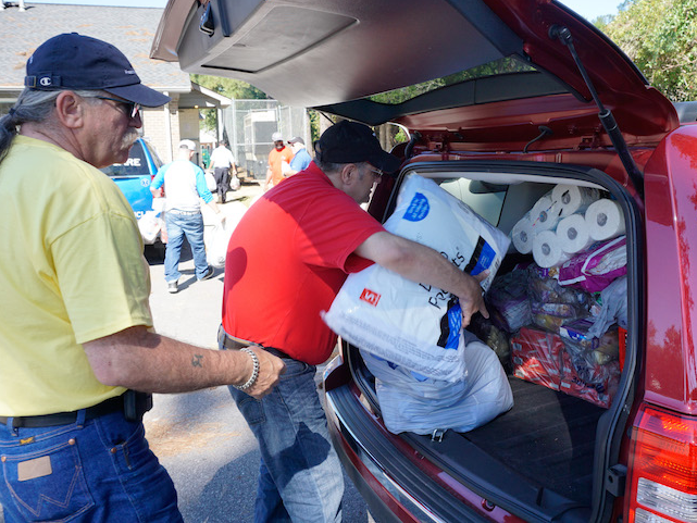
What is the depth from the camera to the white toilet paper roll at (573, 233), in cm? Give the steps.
Opposite edges: (565, 217), (580, 252)
Physical size across the view ≈ 17.3 cm
Size in pixels = √((580 − 565)² + (252 − 217)²) = 38 px
Focal length ≈ 580 px
Distance from the camera = focal length × physical size ÷ size in pixels = 580 × 17.3 ÷ 38 = 264.1 cm
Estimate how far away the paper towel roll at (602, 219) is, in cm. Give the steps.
Opposite edges: (604, 198), (604, 240)
Physical size across the view ≈ 18.1 cm
Size in pixels = 240 − 198 = 42 px
Distance from the camera = focal length × physical size ÷ size in pixels = 580 × 18.1 ÷ 42 = 250.0 cm
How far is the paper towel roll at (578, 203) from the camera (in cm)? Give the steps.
Opposite edges: (551, 197), (600, 197)
Physical size across the view ≈ 22.6 cm
Size in pixels = 600 − 551 = 49 px
Distance from the camera = focal length × physical size ÷ size in pixels = 580 × 22.6 ÷ 49 = 267.5 cm
